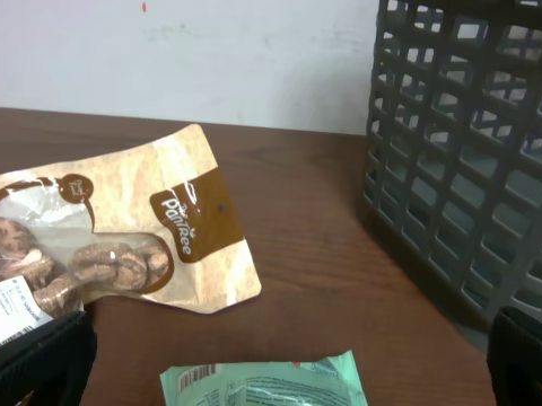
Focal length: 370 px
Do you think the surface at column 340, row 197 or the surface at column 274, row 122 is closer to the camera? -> Between the surface at column 340, row 197 and the surface at column 274, row 122, the one closer to the camera is the surface at column 340, row 197.
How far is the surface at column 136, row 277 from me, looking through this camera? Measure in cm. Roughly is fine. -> In camera coordinates, the surface at column 136, row 277 has a depth of 27 centimeters.
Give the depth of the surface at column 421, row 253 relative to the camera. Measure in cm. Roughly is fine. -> The surface at column 421, row 253 is at a depth of 32 centimeters.
